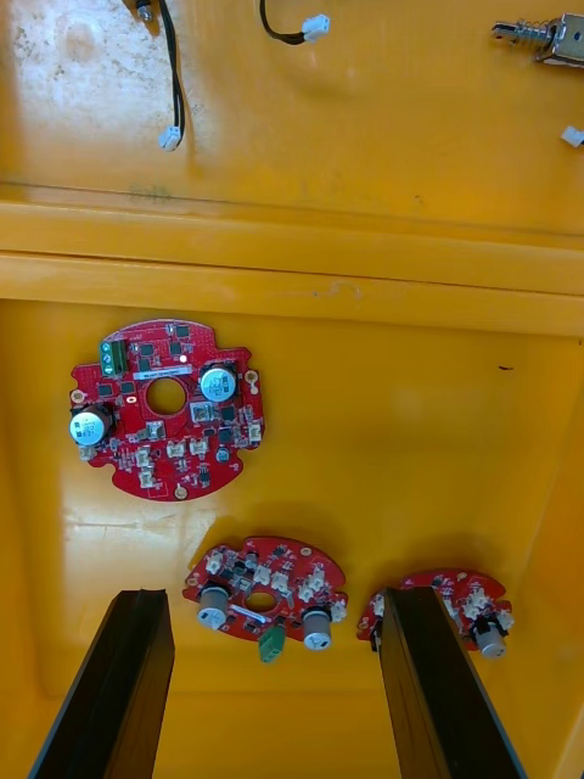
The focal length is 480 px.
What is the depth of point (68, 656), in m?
0.298
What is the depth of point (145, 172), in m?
0.205
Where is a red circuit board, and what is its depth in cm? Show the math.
Position in the image: (136, 436)
Edge pixels: (157, 320), (176, 499)
Apparent span = √((176 - 157)² + (499 - 320)²) = 180 px
Actual span ≈ 9.1 cm
Depth = focal length · actual span / apparent span = 480 · 9.1 / 180 = 24.3 cm
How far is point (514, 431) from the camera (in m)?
0.262
